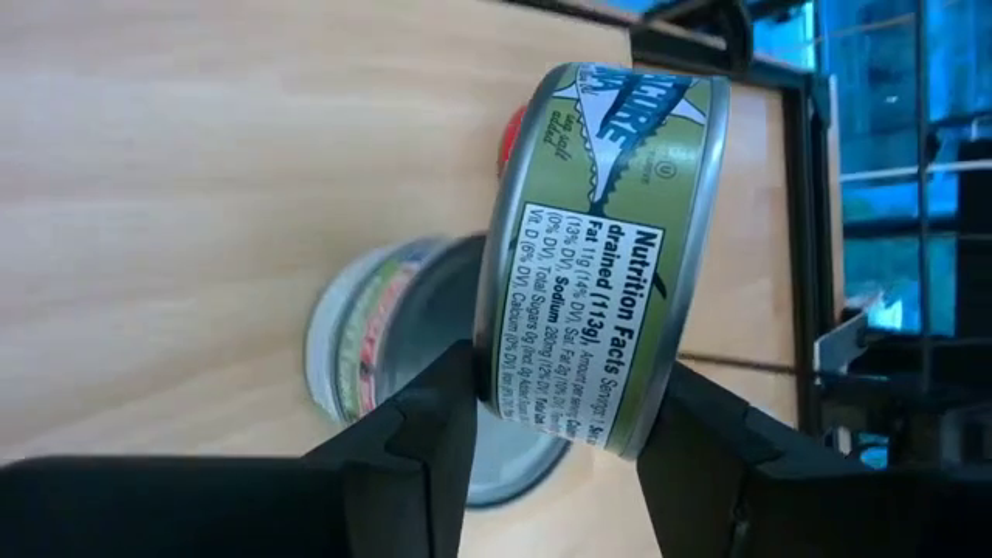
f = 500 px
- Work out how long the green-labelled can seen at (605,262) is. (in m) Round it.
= 0.07
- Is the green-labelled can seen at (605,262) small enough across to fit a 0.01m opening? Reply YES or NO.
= NO
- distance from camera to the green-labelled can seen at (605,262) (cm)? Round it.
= 8
